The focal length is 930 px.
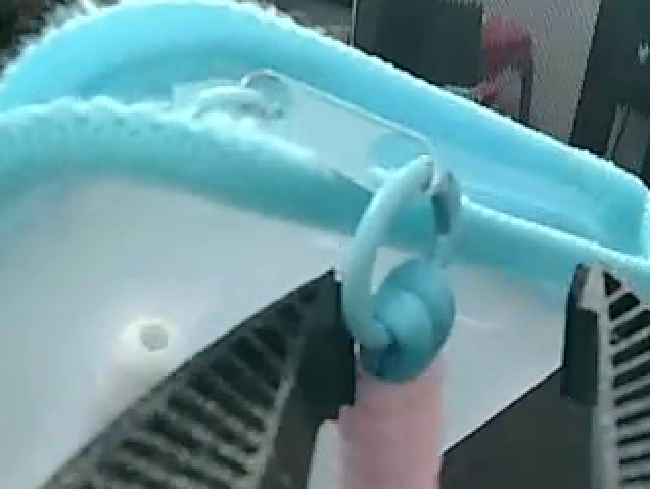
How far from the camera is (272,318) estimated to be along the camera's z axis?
122mm

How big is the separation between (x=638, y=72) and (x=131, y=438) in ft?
1.842

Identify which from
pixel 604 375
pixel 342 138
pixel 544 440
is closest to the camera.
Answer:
pixel 604 375

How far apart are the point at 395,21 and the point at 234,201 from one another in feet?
1.527

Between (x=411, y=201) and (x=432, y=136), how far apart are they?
0.079 feet

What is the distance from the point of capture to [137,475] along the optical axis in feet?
0.328

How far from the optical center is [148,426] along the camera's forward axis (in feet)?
0.346

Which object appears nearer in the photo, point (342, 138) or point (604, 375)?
point (604, 375)

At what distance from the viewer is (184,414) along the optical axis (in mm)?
107

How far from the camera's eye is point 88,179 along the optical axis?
127 mm

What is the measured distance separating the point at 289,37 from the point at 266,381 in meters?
0.053

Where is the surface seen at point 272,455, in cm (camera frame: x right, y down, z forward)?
(-0.5, 2.2, 10.3)

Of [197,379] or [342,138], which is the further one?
[342,138]

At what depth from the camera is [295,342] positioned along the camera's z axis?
0.384 ft

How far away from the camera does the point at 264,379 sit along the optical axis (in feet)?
0.368

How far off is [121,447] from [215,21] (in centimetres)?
6.0

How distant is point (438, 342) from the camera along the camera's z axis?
13.6cm

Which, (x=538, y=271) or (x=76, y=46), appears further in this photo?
(x=538, y=271)

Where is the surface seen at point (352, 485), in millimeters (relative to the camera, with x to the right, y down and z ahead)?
(5, 37, 148)

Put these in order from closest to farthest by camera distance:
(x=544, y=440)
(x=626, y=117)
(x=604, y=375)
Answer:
(x=604, y=375), (x=544, y=440), (x=626, y=117)

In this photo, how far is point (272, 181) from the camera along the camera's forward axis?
0.131 meters

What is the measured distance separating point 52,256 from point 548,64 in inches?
19.80

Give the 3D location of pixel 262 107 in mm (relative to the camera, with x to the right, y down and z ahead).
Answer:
(-9, -20, 136)
